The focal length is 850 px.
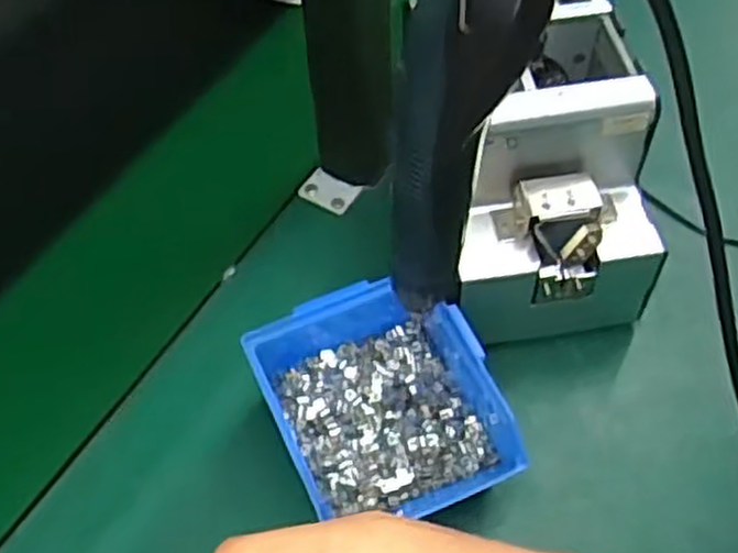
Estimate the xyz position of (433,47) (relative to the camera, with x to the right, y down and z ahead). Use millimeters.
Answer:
(21, -73, 271)

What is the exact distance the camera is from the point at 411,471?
49.3cm

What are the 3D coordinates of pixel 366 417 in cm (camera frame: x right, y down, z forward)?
(-0.1, 8.6, 51.9)

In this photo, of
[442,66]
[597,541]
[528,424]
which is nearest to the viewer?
[442,66]

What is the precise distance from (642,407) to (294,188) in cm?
29.5

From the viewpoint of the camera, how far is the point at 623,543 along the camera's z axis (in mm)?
481

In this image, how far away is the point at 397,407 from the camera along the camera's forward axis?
1.710 feet

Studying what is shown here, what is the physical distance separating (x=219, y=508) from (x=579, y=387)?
0.784 ft

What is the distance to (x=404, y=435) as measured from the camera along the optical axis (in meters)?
0.508

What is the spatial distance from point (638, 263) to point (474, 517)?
18.9 centimetres

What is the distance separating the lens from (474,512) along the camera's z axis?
19.96 inches

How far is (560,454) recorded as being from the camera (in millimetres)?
517

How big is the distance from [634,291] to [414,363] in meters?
0.151

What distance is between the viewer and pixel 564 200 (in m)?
0.492

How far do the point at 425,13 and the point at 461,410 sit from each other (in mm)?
296

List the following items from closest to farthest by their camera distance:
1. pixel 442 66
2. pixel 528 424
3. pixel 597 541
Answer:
pixel 442 66
pixel 597 541
pixel 528 424

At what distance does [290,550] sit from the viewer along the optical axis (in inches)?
10.24

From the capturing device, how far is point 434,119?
0.961 feet

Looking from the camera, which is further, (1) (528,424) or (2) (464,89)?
(1) (528,424)

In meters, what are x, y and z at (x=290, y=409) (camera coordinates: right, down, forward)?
(-0.048, 0.082, 0.518)

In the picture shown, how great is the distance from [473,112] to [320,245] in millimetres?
329

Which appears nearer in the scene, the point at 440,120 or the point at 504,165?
the point at 440,120
